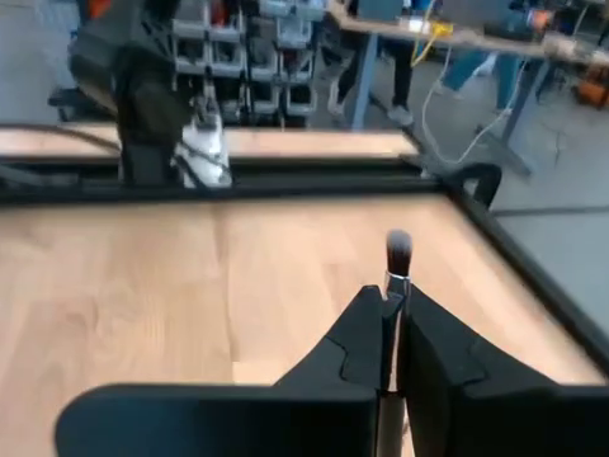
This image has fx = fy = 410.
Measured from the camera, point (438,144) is 99.9 inches away.
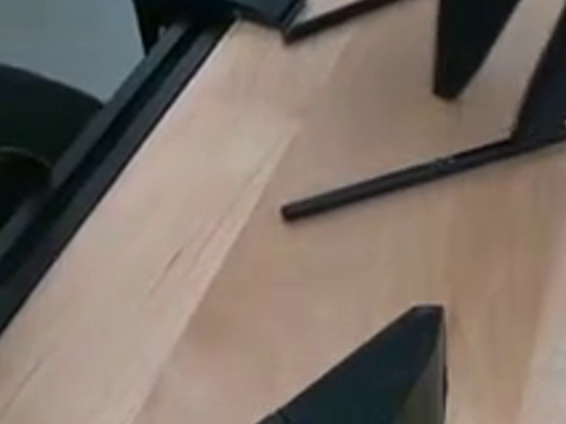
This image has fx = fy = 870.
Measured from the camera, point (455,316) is 9.9 inches away.
